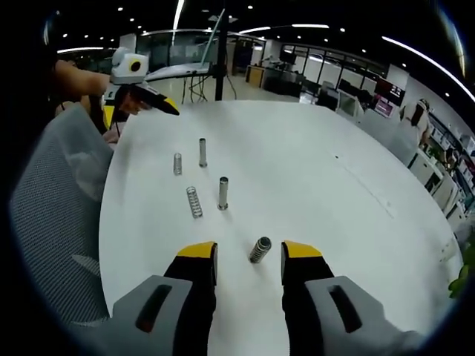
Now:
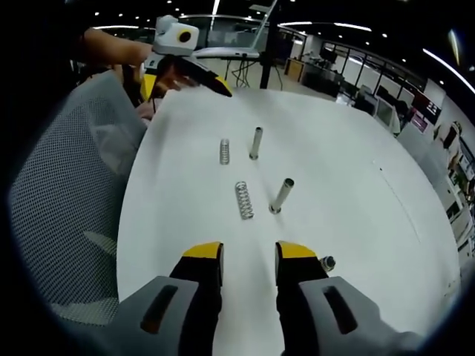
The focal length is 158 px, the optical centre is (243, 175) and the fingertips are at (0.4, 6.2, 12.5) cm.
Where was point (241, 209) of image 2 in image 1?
[193, 210]
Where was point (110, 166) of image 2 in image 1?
[85, 192]
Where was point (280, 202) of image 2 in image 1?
[224, 199]
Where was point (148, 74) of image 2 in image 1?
[107, 105]
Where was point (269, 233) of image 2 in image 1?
[218, 227]
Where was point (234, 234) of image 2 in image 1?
[189, 232]
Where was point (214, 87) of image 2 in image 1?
[163, 109]
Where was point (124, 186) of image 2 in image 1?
[99, 207]
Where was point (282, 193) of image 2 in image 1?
[221, 190]
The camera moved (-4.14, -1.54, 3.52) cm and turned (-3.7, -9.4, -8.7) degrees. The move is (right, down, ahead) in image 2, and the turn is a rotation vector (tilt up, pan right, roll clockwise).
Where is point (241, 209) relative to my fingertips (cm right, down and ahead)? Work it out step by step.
Match in image 1: (193, 210)
Lens distortion: too large to triangulate
Depth by eye ≈ 20.1 cm
Right of the camera ≈ -0.3 cm
Down from the camera ≈ 4.5 cm
From the fingertips = (right, down, depth) − fingertips = (-0.3, 4.5, 20.1) − (0.4, 6.2, 12.5) = (-0.7, -1.7, 7.6) cm
Between the fingers? no
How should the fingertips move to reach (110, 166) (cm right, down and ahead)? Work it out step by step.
Match in image 1: (85, 192)
Lens distortion: too large to triangulate
Depth by eye ≈ 19.1 cm
Right of the camera ≈ -22.2 cm
Down from the camera ≈ -1.5 cm
From the fingertips = (right, down, depth) − fingertips = (-22.2, -1.5, 19.1) − (0.4, 6.2, 12.5) = (-22.6, -7.7, 6.6) cm
Between the fingers? no
